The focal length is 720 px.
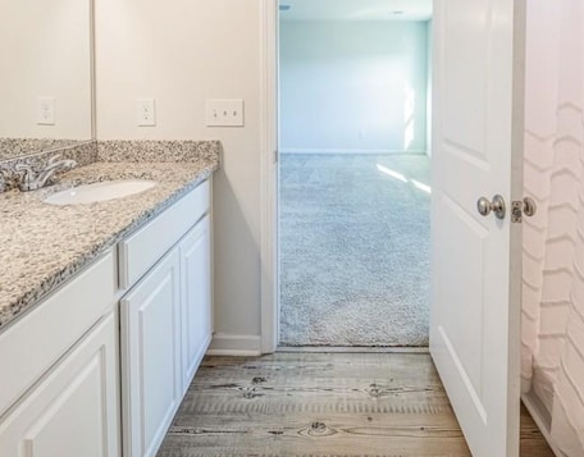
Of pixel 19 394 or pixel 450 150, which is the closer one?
pixel 19 394

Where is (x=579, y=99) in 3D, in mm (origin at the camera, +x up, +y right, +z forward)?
(363, 807, 2009)

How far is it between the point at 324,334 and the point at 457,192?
4.12 feet

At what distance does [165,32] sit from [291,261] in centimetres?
217

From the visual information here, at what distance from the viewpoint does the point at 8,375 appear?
41.3 inches

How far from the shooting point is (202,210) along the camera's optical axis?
2.77 meters

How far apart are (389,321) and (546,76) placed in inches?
64.0

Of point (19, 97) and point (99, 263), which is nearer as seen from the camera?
point (99, 263)

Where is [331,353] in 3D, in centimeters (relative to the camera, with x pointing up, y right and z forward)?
(-55, 17, 314)

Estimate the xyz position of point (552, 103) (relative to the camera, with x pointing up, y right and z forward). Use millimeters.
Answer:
(390, 809, 2224)

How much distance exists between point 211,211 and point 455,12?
4.16 ft

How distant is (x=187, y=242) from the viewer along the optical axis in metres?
2.44

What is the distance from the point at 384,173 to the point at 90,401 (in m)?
8.63

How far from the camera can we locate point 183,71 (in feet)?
9.73

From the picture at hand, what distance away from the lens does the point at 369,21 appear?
39.9 feet

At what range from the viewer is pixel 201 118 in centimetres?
299

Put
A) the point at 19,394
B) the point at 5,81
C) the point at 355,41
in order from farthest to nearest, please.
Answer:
the point at 355,41 > the point at 5,81 > the point at 19,394

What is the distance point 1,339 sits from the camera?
3.36ft

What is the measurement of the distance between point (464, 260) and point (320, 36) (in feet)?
34.7

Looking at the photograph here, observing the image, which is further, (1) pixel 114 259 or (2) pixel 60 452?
(1) pixel 114 259

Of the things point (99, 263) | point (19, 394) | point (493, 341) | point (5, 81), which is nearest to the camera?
point (19, 394)

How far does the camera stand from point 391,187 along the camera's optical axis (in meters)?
8.46

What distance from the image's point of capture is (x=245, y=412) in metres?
2.55
